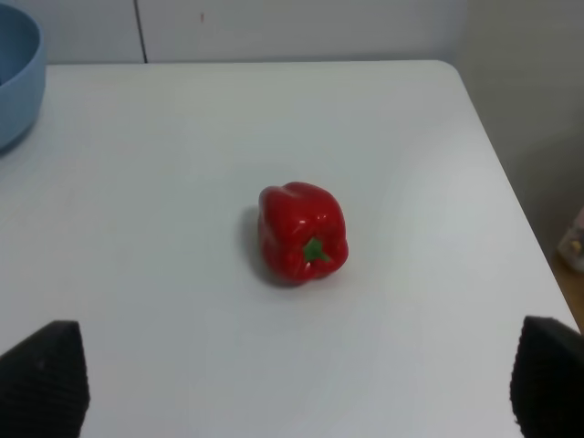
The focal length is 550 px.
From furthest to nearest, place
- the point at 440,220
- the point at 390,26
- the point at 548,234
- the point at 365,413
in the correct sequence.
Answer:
1. the point at 548,234
2. the point at 390,26
3. the point at 440,220
4. the point at 365,413

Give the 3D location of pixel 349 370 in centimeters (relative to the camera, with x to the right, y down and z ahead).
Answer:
(4.5, 11.1, 41.4)

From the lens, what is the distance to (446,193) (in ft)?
1.77

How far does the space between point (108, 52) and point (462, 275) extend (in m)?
0.46

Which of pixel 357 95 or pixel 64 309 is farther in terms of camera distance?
pixel 357 95

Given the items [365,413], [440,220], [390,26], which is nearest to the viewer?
[365,413]

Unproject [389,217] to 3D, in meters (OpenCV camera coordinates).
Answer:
(0.094, -0.005, 0.518)

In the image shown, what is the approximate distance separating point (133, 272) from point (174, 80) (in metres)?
0.27

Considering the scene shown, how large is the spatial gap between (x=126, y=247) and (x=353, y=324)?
20.5 cm

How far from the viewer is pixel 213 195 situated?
1.722 feet

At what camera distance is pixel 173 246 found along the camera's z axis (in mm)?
482

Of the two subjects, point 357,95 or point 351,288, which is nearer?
point 351,288

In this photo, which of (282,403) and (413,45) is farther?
(413,45)

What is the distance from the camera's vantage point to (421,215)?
52.0 centimetres

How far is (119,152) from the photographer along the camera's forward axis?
556 mm

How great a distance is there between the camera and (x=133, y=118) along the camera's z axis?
0.59 meters

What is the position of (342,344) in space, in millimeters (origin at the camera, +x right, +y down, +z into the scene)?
(41, 95, 428)

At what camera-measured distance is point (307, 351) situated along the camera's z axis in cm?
42.3

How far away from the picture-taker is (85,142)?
22.20 inches

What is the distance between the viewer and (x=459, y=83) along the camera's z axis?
0.66m

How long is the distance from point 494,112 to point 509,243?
0.35 metres

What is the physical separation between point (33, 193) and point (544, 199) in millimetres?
808

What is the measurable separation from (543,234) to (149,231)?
80.8 cm
